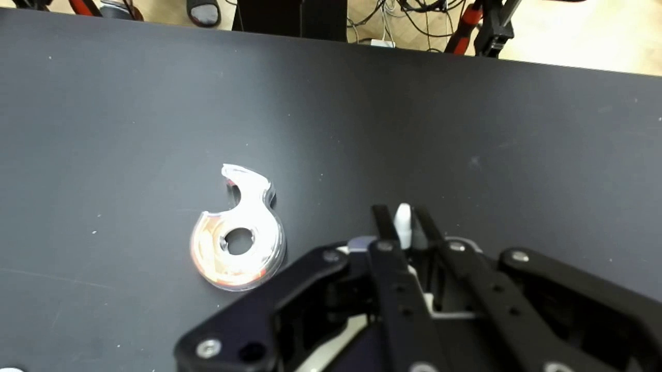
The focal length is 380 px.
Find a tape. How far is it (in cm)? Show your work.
Location: (248, 217)
Endpoints: (218, 287), (268, 180)
Size in the image = √((268 − 218)² + (287 − 180)²) = 118 px
Physical size ≈ 8.5 cm
Distance = focal length × physical size ÷ size in the image = 380 × 8.5 ÷ 118 = 27.4 cm
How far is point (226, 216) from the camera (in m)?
0.277
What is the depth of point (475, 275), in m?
0.103
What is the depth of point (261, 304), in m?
0.097
